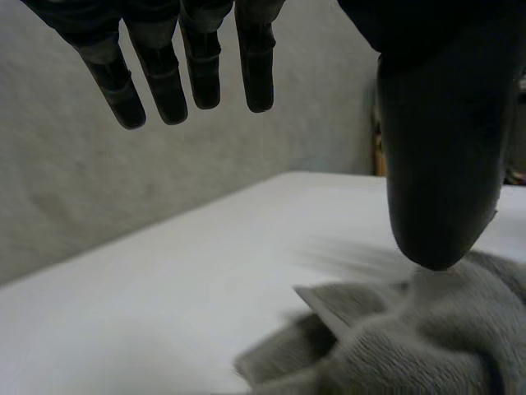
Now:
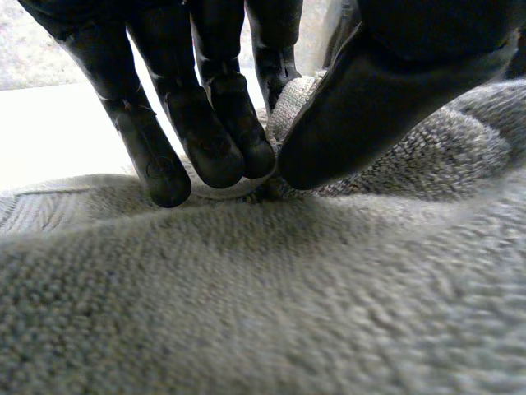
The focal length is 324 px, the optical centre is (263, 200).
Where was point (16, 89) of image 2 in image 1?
[124, 236]
